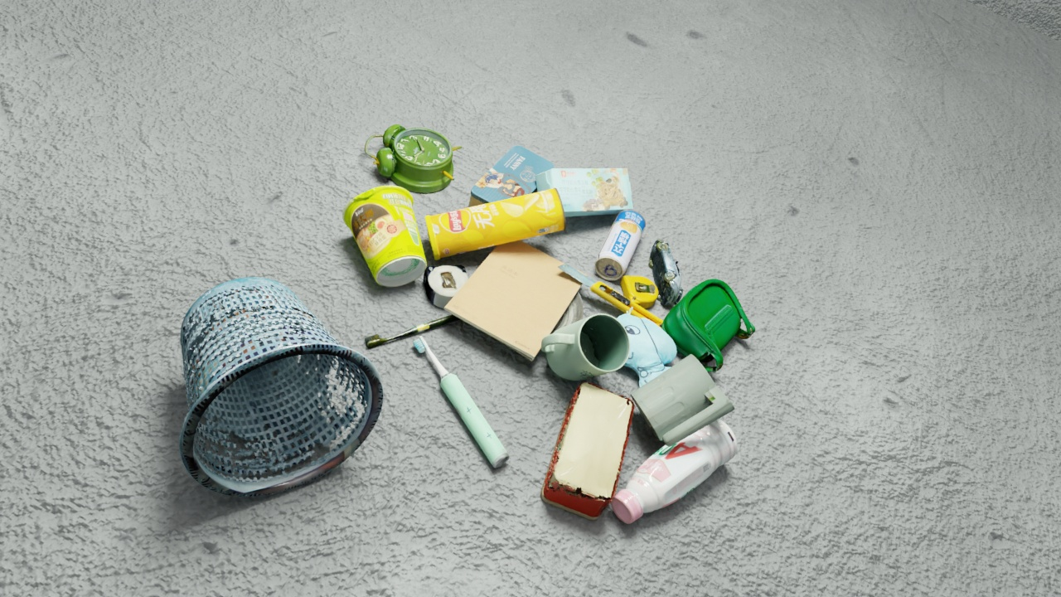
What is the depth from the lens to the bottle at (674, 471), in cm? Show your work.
Edges: (614, 514), (731, 429)
Real size parallel to the image plane ≈ 19.3 cm
Size in pixels = √((731 − 614)² + (514 − 429)²) = 145 px
Focal length ≈ 760 px
Depth = focal length × real size / size in pixels = 760 × 19.3 / 145 = 101.2 cm
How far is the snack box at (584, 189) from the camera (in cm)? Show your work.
Edges: (537, 189), (631, 189)
Real size parallel to the image plane ≈ 16.1 cm
Size in pixels = 631 − 537 = 94 px
Depth = focal length × real size / size in pixels = 760 × 16.1 / 94 = 130.2 cm
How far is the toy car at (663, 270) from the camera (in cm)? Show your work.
Edges: (655, 241), (675, 304)
Real size parallel to the image plane ≈ 11.0 cm
Size in pixels = √((675 − 655)² + (304 − 241)²) = 66 px
Depth = focal length × real size / size in pixels = 760 × 11.0 / 66 = 126.7 cm
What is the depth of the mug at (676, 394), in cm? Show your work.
Edges: (648, 422), (713, 380)
Real size parallel to the image plane ≈ 10.6 cm
Size in pixels = √((713 − 648)² + (422 − 380)²) = 77 px
Depth = focal length × real size / size in pixels = 760 × 10.6 / 77 = 104.6 cm
